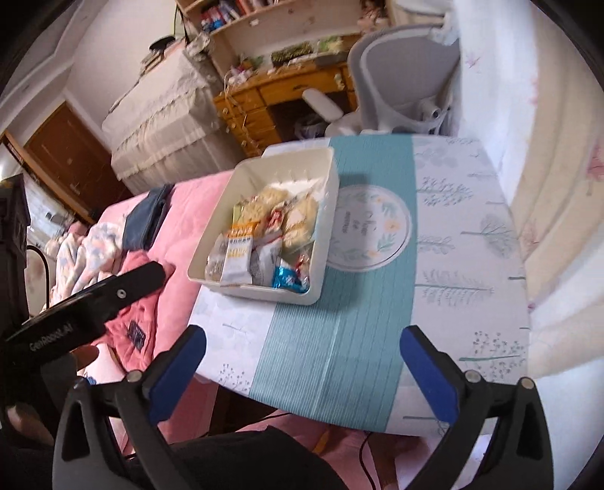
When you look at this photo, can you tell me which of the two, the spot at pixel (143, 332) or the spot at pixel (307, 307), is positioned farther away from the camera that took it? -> The spot at pixel (143, 332).
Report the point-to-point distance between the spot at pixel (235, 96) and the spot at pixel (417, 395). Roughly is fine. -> 62 in.
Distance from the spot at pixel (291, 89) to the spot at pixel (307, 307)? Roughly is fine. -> 49 in.
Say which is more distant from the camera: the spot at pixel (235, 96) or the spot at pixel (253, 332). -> The spot at pixel (235, 96).
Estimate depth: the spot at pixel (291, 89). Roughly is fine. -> 41 in.
